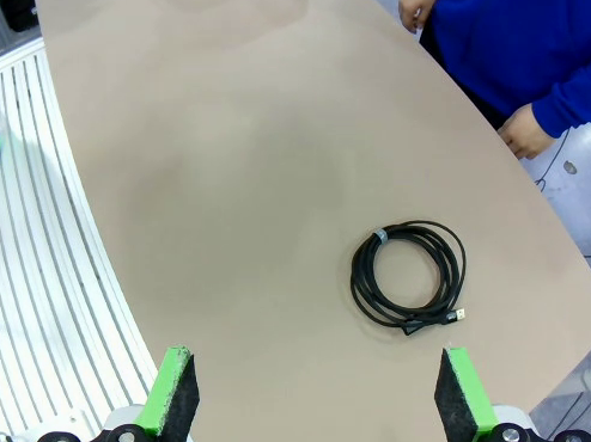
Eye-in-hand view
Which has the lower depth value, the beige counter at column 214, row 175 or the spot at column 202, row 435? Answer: The spot at column 202, row 435 is nearer.
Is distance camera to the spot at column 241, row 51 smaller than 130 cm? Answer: Yes.
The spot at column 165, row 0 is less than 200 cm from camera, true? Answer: Yes.
